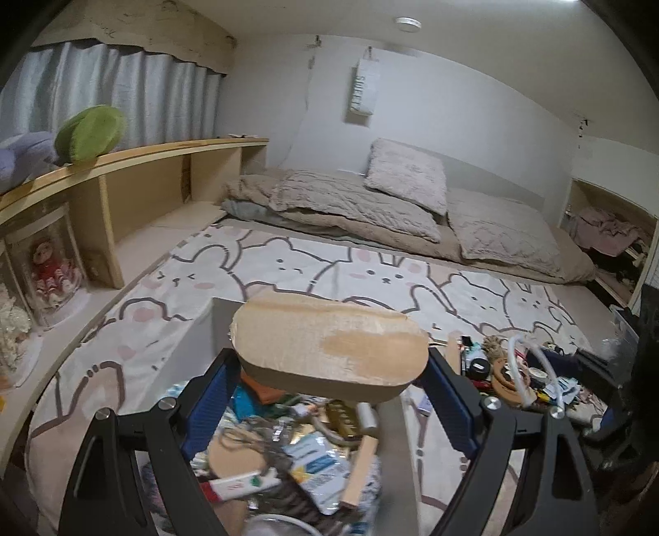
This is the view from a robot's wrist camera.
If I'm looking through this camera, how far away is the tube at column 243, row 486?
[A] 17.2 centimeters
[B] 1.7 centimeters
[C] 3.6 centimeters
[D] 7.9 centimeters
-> A
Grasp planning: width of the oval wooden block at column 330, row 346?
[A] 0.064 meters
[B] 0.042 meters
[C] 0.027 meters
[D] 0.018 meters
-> B
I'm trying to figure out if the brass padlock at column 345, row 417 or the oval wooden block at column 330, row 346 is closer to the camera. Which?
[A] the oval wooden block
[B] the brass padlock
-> A
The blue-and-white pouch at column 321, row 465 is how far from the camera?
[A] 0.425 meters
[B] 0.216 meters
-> B
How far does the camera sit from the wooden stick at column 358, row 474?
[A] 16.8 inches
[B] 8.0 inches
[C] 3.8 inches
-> B
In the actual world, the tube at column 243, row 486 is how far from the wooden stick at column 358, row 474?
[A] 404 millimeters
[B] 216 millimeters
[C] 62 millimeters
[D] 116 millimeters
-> D
